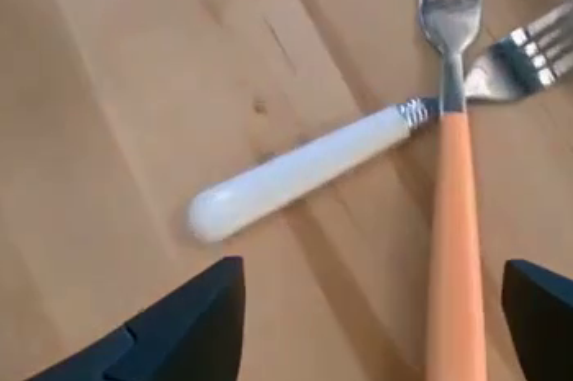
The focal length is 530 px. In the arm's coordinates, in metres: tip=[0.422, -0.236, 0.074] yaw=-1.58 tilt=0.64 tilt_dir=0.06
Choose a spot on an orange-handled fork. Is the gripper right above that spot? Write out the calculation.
Orange-handled fork: pixel (454, 270)
Going straight down, the gripper lands at: (379, 303)
Error right in the picture ≈ 0.024 m
Error up in the picture ≈ 0.009 m
Picture right, in the arm's axes = (cos(yaw), sin(yaw)) = (cos(-1.58), sin(-1.58)) = (-0.009, -1.000)
Picture up, in the arm's axes = (-sin(yaw), cos(yaw)) = (1.000, -0.009)
Move = error right × picture right + error up × picture up = 0.024 × (-0.009, -1.000) + 0.009 × (1.000, -0.009) = (0.009, -0.024) m
New position = tip + move = (0.422, -0.236) + (0.009, -0.024) = (0.431, -0.260) m
Length of the move = √(0.009² + (-0.024)²) = 0.026 m
Lined up (within 0.02 m)? 0.026 ≥ 0.02, so no
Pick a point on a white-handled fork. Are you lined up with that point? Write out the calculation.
White-handled fork: pixel (293, 174)
Going straight down, the gripper lands at: (379, 303)
Error right in the picture ≈ -0.029 m
Error up in the picture ≈ 0.044 m
Picture right, in the arm's axes = (cos(yaw), sin(yaw)) = (cos(-1.58), sin(-1.58)) = (-0.009, -1.000)
Picture up, in the arm's axes = (-sin(yaw), cos(yaw)) = (1.000, -0.009)
Move = error right × picture right + error up × picture up = -0.029 × (-0.009, -1.000) + 0.044 × (1.000, -0.009) = (0.044, 0.029) m
New position = tip + move = (0.422, -0.236) + (0.044, 0.029) = (0.466, -0.207) m
Length of the move = √(0.044² + 0.029²) = 0.053 m
Lined up (within 0.02 m)? 0.053 ≥ 0.02, so no
